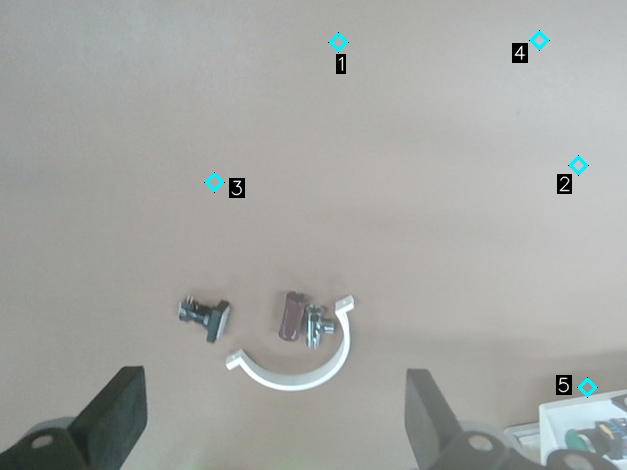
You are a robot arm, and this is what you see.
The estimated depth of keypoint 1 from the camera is 49.2 centimeters.
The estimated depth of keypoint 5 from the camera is 65.3 centimeters.
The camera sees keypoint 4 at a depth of 49.4 centimeters.
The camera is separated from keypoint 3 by 54.4 centimeters.
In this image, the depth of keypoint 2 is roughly 54.3 centimeters.
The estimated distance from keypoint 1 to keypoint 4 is 22.6 centimeters.
